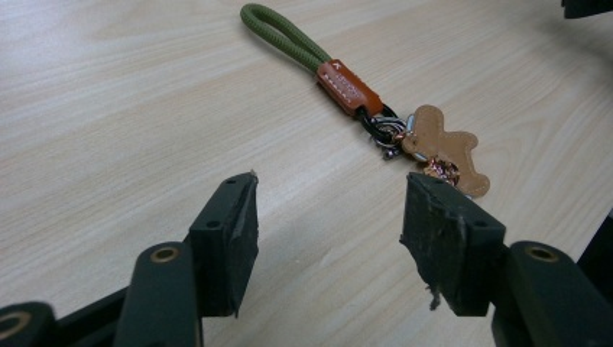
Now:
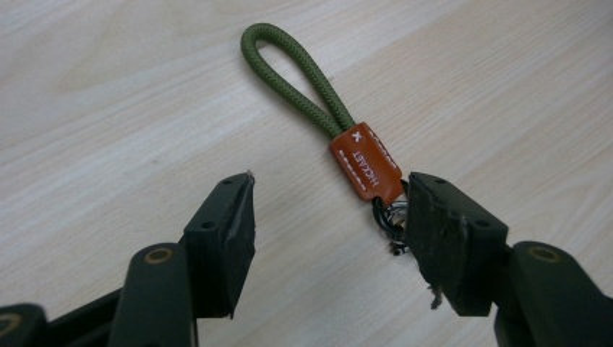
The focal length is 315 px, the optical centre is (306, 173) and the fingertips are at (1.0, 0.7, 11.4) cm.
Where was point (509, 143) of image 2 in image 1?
[464, 89]
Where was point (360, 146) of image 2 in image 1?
[340, 71]
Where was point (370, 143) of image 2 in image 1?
[348, 71]
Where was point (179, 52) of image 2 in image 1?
[193, 23]
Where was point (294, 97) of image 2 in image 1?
[283, 45]
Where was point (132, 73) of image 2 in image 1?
[155, 32]
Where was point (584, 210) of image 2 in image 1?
[545, 137]
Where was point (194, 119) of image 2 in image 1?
[202, 60]
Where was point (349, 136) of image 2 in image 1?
[330, 65]
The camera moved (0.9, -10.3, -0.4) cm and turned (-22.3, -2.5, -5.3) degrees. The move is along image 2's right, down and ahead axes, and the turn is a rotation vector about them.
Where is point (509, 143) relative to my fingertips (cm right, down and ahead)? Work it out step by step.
Match in image 1: (464, 89)
Lens distortion: small
Without the rotation = (464, 89) rotated by (22.3, 2.5, 5.3) degrees = (532, -50)
Parallax in y = -50 - 143 = -193 px
Pixels from centre = -50 - 173 = -223 px
Depth = (focal length × move down - pixels from centre × move ahead) / parallax = (315 × (-10.3) - (-223) × (-0.4)) / (-193) = (-3244.5 - 89.2) / (-193) = -3333.7 / (-193) = 17.3 cm
Right of the camera ≈ 11.3 cm
Down from the camera ≈ -1.7 cm
Offset = (right, down, depth) - fingertips = (11.3, -1.7, 17.3) - (1.0, 0.7, 11.4) = (10.3, -2.4, 5.9) cm
Would closing now pinch that exact spot? no
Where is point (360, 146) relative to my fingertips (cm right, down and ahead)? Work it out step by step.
Match in image 1: (340, 71)
Lens distortion: small
Without the rotation = (340, 71) rotated by (22.3, 2.5, 5.3) degrees = (383, -89)
Parallax in y = -89 - 146 = -235 px
Pixels from centre = -89 - 173 = -262 px
Depth = (focal length × move down - pixels from centre × move ahead) / parallax = (315 × (-10.3) - (-262) × (-0.4)) / (-235) = (-3244.5 - 104.8) / (-235) = -3349.3 / (-235) = 14.3 cm
Right of the camera = (x - centre x) × depth / focal length = (360 - 306) × 14.3 / 315 = 2.5 cm
Down from the camera = (y - centre y) × depth / focal length = (146 - 173) × 14.3 / 315 = -1.2 cm
Offset = (right, down, depth) - fingertips = (2.5, -1.2, 14.3) - (1.0, 0.7, 11.4) = (1.5, -1.9, 2.9) cm
Would closing now pinch that exact spot? no
